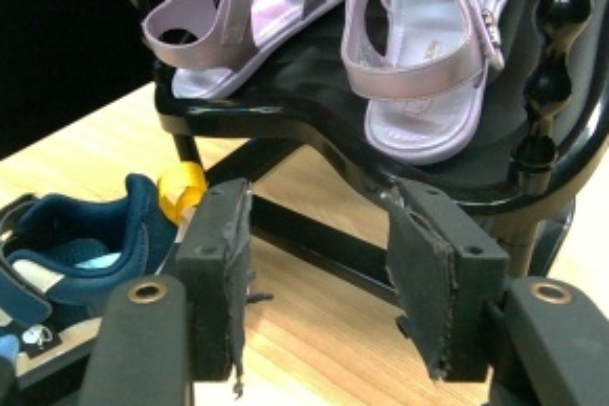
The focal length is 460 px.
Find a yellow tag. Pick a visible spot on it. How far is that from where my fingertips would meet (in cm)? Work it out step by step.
Where the fingertips would meet: at (317, 224), depth ≈ 11.2 cm
Yellow tag: at (183, 185), depth ≈ 24.0 cm
Ahead = object depth - fingertip depth = 24.0 - 11.2 = 12.8 cm
Right of the fingertips ≈ -6.0 cm
Down from the fingertips ≈ -1.1 cm
Total distance = √(ahead² + right² + down²) = √(12.8² + (-6.0)² + (-1.1)²) = 14.2 cm
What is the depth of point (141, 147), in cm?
48.2
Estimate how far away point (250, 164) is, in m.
0.403
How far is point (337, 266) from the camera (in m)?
0.296
